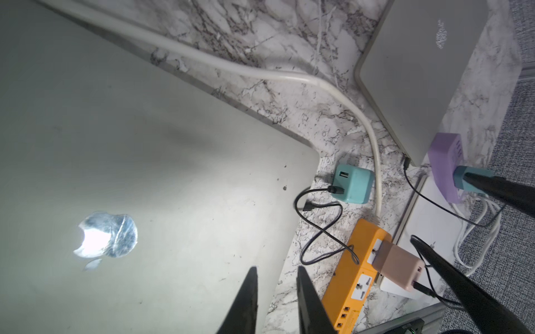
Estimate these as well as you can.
The gripper is lined up with the laptop near x=413, y=61 once it moves 181 mm right and 96 mm up.
The gripper is lined up with the orange power strip near x=354, y=277 once it moves 105 mm right and 138 mm down.
Measured left/right from the fingertips, the teal charger near x=354, y=179 sits 89 mm right.
The along-axis distance from the fingertips to the laptop near x=413, y=61 works out to 213 mm.
